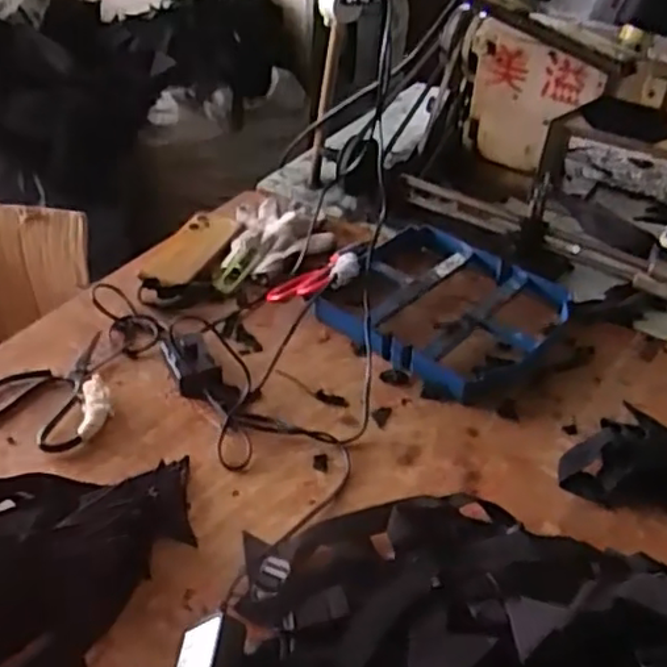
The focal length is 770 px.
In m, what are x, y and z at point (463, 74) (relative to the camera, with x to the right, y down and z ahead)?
(0.188, -0.375, 1.139)

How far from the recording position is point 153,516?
0.642 metres

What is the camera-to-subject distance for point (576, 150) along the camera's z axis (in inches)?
49.59

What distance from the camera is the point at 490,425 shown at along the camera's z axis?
30.86 inches

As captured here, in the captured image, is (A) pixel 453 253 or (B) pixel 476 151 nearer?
(A) pixel 453 253

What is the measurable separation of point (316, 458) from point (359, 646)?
0.668 feet

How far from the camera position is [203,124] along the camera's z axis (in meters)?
1.557

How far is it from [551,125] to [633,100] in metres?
0.108

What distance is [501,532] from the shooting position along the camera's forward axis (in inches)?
24.87

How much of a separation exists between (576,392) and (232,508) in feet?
1.270

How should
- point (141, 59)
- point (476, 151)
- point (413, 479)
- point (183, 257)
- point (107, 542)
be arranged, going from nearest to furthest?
point (107, 542), point (413, 479), point (183, 257), point (476, 151), point (141, 59)

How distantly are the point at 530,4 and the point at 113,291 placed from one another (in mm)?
575

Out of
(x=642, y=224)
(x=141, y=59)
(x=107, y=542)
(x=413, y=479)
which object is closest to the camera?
(x=107, y=542)

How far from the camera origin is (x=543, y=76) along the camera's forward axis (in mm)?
1044

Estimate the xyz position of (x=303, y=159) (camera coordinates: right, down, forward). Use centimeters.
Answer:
(-4.6, -26.1, 117.3)

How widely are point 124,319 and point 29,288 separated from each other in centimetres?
48.6

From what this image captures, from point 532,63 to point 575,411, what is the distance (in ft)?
1.635

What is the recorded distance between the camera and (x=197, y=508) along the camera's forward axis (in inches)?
27.23

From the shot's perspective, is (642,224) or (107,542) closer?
(107,542)

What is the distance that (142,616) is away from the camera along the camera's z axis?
0.605m

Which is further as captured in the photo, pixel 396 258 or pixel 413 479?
pixel 396 258

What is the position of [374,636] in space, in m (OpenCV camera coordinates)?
(0.031, 0.228, 0.578)

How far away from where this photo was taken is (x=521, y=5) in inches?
35.16
